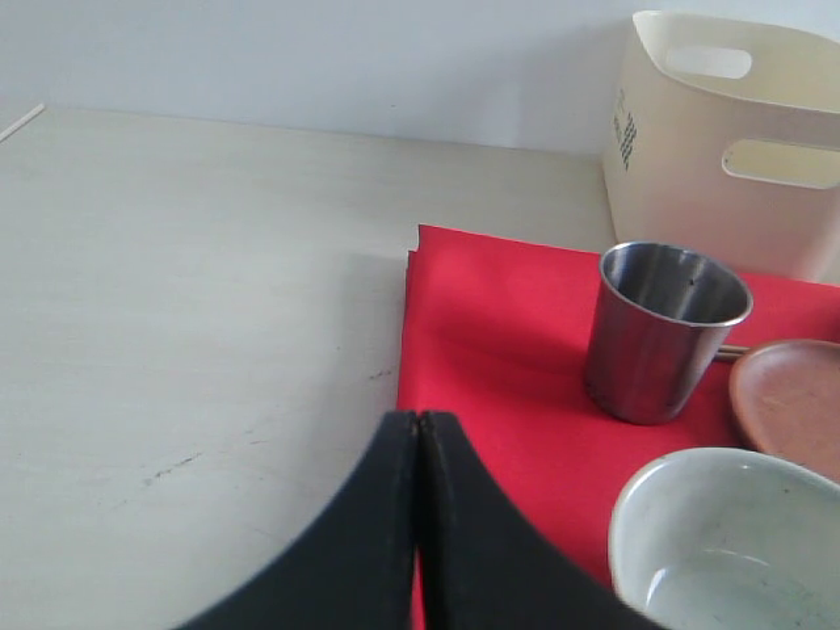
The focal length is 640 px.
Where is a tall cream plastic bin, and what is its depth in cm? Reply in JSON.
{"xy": [735, 131], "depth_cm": 41.9}
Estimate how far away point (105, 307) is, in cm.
42.0
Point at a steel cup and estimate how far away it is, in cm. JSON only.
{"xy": [662, 328], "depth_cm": 31.3}
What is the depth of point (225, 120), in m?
0.673
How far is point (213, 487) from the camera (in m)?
0.318
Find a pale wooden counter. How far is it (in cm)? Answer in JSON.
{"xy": [196, 263], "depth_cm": 46.9}
